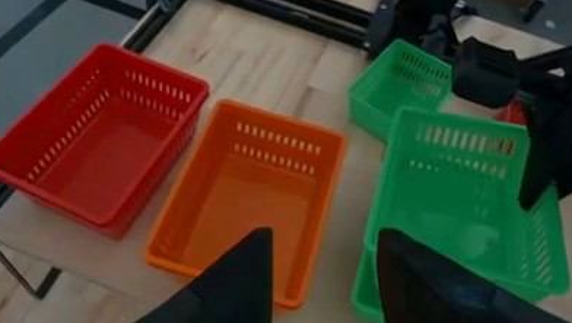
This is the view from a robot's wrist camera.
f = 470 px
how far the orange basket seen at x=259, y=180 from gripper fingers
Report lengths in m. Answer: 0.309 meters
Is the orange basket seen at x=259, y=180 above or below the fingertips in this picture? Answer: above
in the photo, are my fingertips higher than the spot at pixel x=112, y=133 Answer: no
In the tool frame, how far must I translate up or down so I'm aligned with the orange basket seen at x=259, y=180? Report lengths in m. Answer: down by 0.094 meters
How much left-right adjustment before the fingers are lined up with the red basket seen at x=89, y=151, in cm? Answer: left by 18.6 centimeters
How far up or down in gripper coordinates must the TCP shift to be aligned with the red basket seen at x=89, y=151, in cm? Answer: down by 7.0 centimeters
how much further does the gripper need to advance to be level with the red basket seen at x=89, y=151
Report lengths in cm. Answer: 29.8 centimeters
